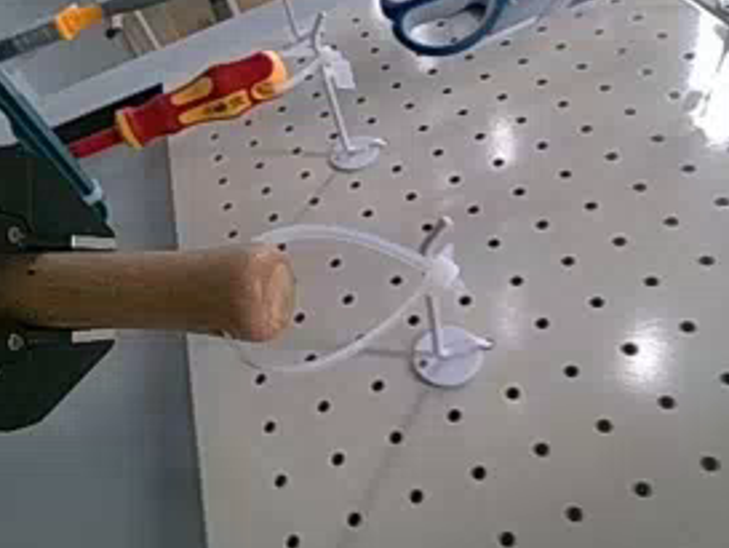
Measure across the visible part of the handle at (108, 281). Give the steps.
True span ≈ 1.4 cm
Opposite edges: (108, 252), (108, 327)
Apparent span = 327 - 252 = 75 px
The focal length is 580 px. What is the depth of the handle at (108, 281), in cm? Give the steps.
Depth = focal length · true span / apparent span = 580 · 1.4 / 75 = 10.8 cm
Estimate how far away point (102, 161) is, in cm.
53.8
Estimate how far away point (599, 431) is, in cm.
24.8
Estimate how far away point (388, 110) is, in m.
0.417
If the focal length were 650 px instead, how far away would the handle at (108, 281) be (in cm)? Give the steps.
Depth = focal length · true span / apparent span = 650 · 1.4 / 75 = 12.1 cm
